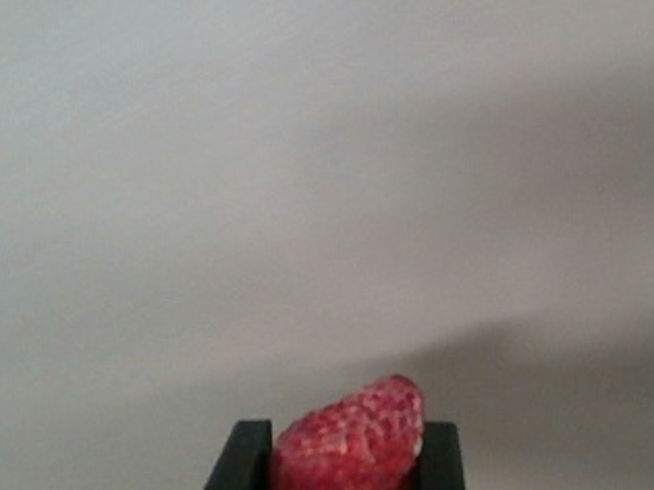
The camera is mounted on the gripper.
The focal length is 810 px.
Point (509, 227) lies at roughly 19.5 cm from the camera.
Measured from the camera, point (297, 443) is 14.3 cm away.
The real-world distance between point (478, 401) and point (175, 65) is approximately 11.5 cm.
